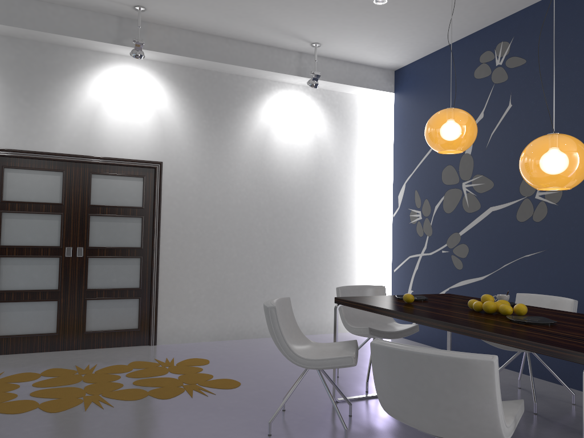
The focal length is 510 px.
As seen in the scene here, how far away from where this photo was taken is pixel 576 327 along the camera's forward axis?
8.76ft

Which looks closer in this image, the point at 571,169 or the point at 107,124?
the point at 571,169

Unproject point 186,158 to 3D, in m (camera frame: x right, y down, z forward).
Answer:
(-1.22, -0.70, 5.85)

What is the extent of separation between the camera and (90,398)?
3.75 metres

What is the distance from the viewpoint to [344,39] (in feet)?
18.9

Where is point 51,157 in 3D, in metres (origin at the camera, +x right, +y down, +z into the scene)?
(-2.49, -0.64, 5.25)

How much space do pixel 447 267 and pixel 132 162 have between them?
3.72 metres

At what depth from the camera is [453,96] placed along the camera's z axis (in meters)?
5.74

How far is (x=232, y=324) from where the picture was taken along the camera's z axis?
603cm

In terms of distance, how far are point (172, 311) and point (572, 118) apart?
14.6 feet

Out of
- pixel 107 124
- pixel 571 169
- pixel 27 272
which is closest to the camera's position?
pixel 571 169

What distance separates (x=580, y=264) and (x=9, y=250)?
535cm

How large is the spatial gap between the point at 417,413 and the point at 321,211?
467 centimetres

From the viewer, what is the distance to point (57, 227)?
5293 mm

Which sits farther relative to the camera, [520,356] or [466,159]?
[466,159]

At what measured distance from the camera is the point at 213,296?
5.94 metres

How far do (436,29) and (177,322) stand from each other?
431cm

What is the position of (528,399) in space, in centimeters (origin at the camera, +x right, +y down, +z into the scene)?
(186, 142, 397)

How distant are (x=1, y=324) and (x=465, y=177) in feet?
16.6

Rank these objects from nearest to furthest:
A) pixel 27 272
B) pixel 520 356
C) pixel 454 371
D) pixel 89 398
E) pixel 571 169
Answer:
pixel 454 371, pixel 571 169, pixel 89 398, pixel 520 356, pixel 27 272

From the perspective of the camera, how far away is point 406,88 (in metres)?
6.53

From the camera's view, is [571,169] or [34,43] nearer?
[571,169]

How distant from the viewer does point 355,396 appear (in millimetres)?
3894
